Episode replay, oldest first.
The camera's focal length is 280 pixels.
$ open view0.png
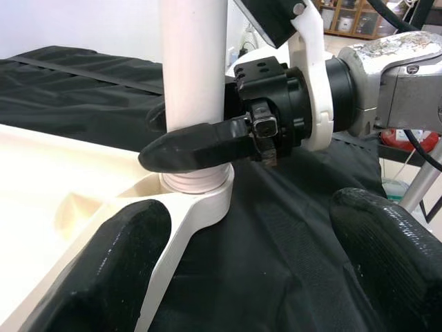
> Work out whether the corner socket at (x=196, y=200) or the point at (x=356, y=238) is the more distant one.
corner socket at (x=196, y=200)
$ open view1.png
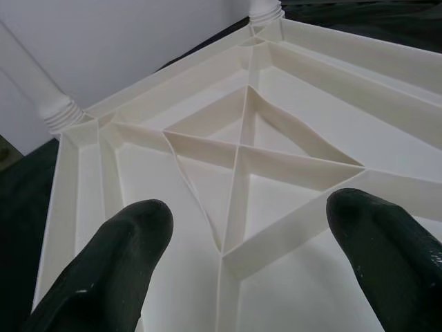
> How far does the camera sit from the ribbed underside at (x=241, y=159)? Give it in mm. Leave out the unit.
203
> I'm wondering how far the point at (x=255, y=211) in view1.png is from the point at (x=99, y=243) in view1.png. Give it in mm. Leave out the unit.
125
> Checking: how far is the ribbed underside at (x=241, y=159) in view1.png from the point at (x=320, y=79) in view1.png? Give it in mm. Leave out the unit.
120
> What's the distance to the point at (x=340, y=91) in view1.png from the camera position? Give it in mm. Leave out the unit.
238
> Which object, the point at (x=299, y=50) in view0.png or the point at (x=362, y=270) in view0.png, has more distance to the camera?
point at (x=299, y=50) in view0.png
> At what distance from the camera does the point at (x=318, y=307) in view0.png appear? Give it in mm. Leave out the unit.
166
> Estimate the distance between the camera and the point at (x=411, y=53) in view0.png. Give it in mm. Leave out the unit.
154
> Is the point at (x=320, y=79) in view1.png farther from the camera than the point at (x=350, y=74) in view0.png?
Yes
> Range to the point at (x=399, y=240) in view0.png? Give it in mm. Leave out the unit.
66
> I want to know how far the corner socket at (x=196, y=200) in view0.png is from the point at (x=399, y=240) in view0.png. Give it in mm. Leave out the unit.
137
